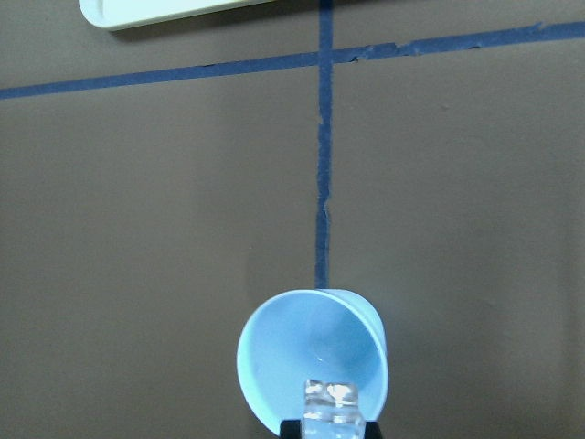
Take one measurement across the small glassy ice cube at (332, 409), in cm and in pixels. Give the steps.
Real span ≈ 2.0 cm
Endpoints: (304, 409), (357, 409)
Span in pixels = 357 − 304 = 53 px
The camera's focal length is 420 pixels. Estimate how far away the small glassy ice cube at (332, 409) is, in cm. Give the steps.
Distance = focal length × real span / span in pixels = 420 × 2.0 / 53 = 15.8 cm
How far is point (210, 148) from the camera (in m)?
0.33
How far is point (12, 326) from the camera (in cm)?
38.6
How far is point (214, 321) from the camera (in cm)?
32.0
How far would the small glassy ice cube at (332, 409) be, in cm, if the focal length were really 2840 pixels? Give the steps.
Distance = focal length × real span / span in pixels = 2840 × 2.0 / 53 = 107.2 cm
